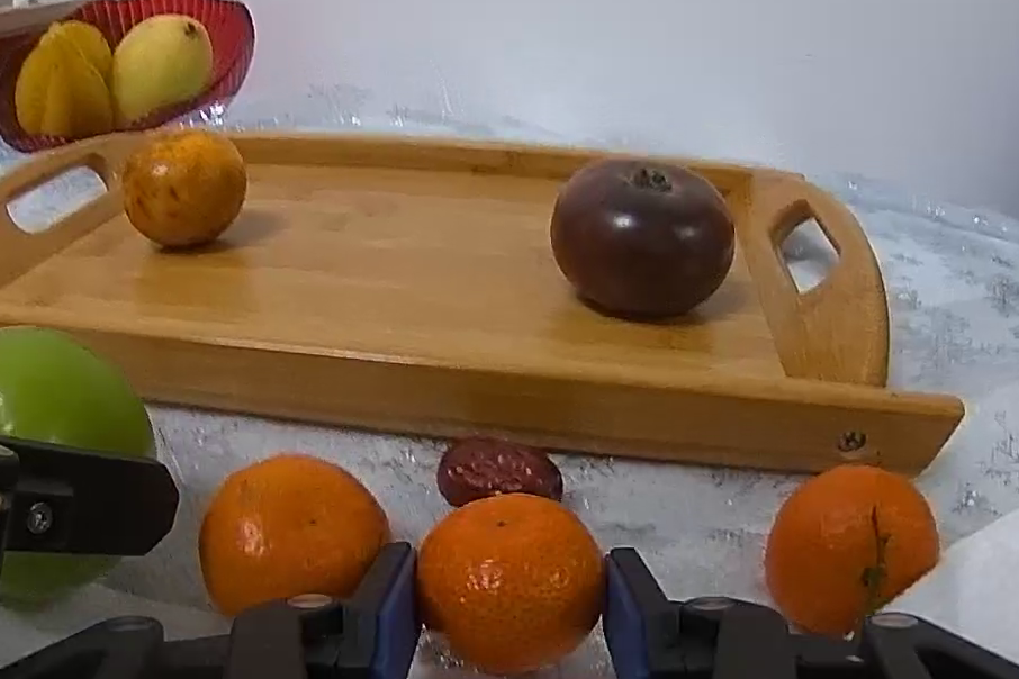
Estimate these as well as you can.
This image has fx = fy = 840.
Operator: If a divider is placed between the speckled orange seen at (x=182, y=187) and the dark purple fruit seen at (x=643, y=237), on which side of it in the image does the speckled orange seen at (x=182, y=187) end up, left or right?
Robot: Left.
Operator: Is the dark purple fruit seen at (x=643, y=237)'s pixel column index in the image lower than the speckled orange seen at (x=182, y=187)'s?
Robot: No.
